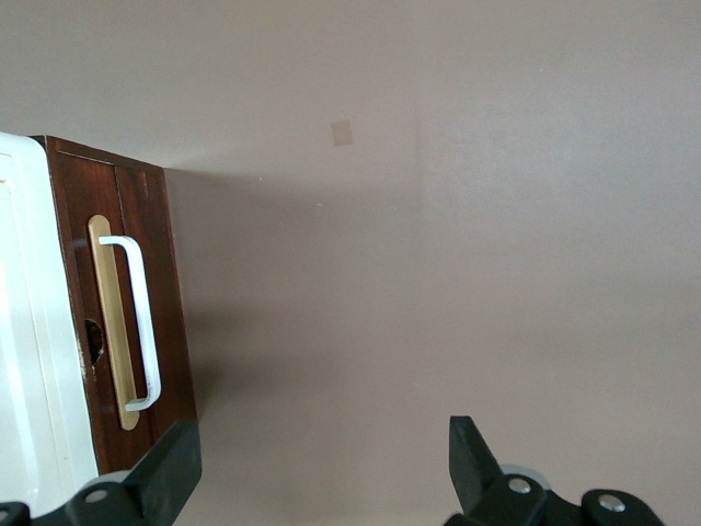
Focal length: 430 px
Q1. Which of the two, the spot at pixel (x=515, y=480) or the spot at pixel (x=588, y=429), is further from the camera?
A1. The spot at pixel (x=588, y=429).

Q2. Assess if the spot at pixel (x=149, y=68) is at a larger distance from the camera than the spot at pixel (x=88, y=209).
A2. Yes.

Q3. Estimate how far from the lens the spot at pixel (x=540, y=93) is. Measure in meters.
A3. Approx. 0.527 meters.

